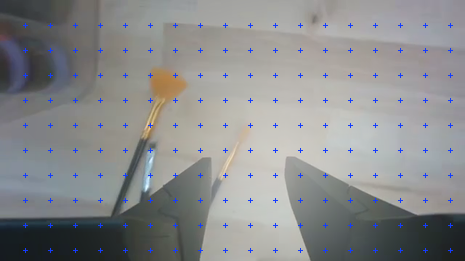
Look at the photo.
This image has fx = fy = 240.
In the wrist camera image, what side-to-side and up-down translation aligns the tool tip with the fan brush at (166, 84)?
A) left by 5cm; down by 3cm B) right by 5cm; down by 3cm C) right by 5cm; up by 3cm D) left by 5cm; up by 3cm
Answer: D) left by 5cm; up by 3cm
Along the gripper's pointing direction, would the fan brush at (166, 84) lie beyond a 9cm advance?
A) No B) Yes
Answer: A) No
